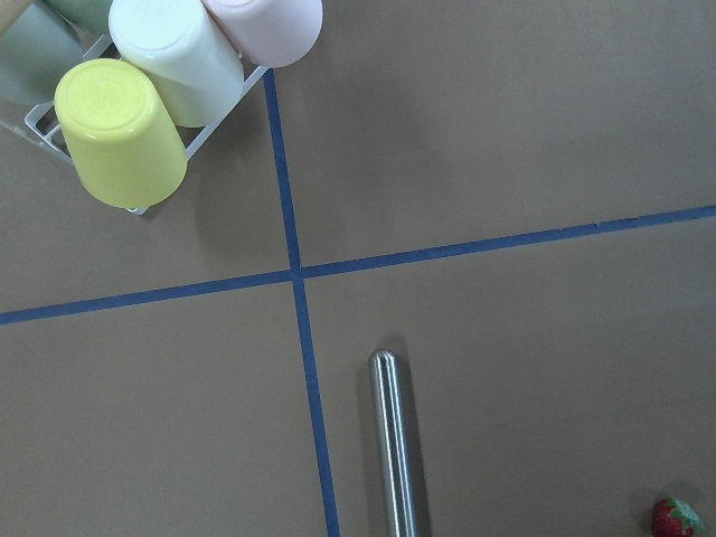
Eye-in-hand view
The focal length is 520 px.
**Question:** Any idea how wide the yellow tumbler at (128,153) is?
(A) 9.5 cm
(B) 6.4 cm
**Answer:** B

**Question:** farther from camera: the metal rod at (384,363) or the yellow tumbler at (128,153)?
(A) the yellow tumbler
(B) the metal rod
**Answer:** B

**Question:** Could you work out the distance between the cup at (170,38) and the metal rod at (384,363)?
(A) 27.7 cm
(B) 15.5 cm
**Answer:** A

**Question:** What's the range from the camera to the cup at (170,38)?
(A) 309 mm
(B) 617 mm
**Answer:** A

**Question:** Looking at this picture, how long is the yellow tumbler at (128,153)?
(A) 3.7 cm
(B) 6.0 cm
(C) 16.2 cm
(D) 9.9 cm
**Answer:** D

